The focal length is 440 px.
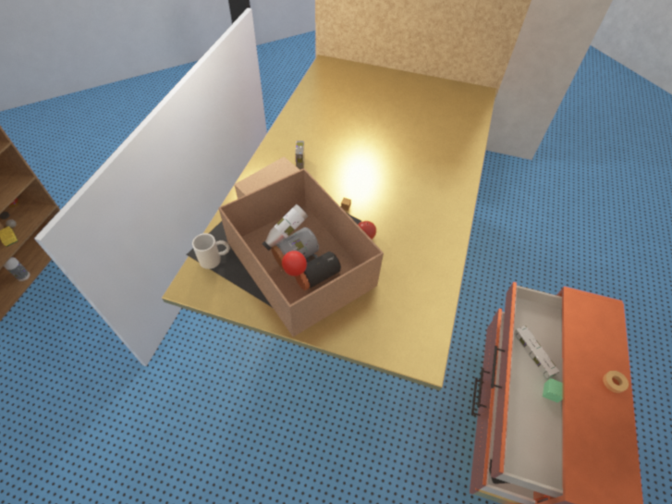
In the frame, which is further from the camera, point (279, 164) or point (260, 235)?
point (279, 164)

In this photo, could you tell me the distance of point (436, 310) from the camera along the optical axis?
4.243 feet

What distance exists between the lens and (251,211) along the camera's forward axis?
137.2 cm

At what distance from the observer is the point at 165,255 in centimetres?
188.3

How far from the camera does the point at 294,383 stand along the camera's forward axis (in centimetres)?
194.4

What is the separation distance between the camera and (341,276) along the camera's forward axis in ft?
3.771

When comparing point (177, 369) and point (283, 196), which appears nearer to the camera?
point (283, 196)

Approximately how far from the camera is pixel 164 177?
5.632 ft

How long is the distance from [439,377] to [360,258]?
407 millimetres

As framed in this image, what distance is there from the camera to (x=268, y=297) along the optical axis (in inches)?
49.81

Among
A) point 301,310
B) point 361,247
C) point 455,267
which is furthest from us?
point 455,267

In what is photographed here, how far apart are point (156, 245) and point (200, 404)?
705 millimetres

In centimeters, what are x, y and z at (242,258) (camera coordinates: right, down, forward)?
(-28.4, 1.9, 132.7)

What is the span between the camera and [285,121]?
1792mm

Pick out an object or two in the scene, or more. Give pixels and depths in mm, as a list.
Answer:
- jar [319,270]: 1281 mm
- mug [211,254]: 1309 mm
- bottle [285,227]: 1275 mm

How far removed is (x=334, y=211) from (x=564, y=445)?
38.78 inches

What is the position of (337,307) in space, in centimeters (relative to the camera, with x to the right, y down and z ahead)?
(0.5, 16.0, 127.1)

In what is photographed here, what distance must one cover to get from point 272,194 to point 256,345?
0.926 m
